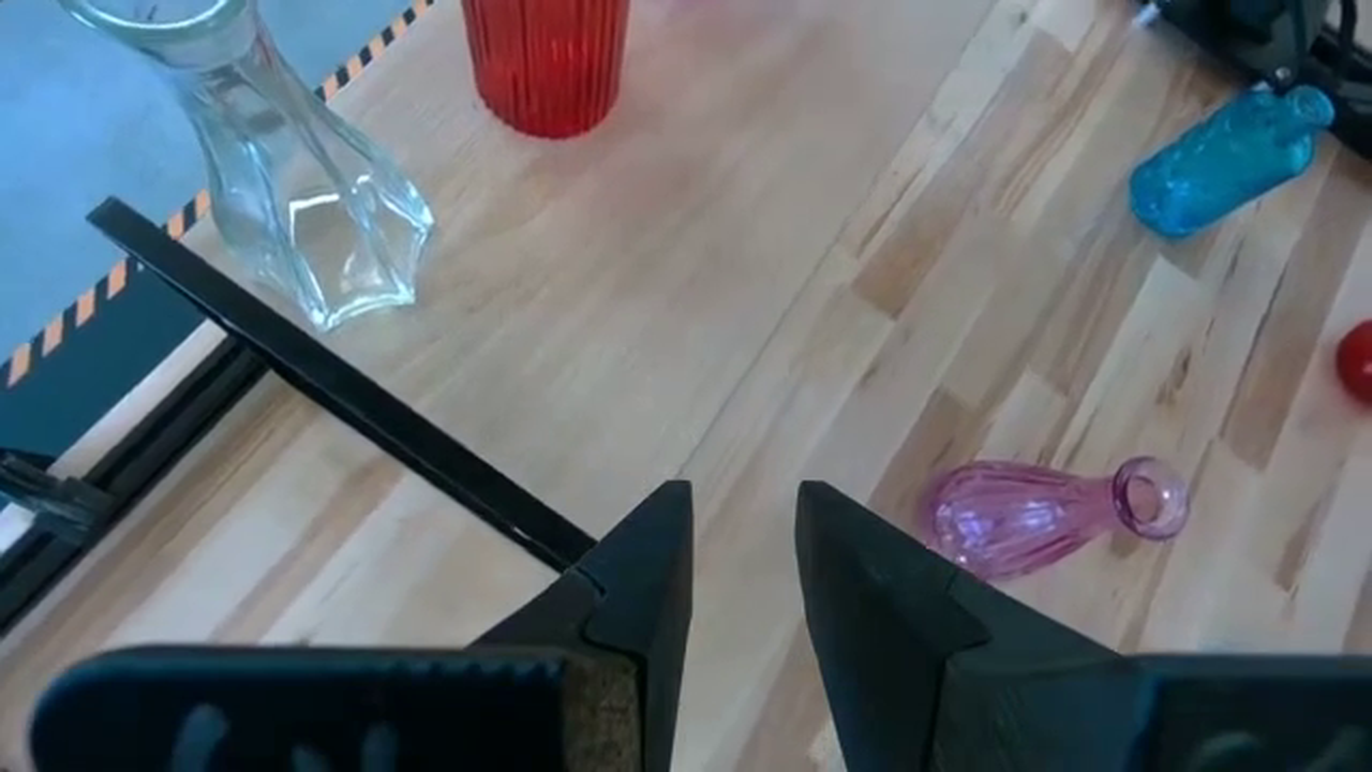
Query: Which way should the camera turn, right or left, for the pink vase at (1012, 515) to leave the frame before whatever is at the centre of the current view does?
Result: Left
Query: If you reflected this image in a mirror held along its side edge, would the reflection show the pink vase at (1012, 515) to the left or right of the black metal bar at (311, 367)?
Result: Left
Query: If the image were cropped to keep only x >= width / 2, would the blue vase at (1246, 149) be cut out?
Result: No
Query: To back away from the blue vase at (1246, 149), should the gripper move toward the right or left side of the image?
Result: Left
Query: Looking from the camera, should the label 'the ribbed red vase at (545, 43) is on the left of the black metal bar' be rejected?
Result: Yes
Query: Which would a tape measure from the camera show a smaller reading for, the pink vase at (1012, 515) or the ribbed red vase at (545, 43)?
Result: The ribbed red vase
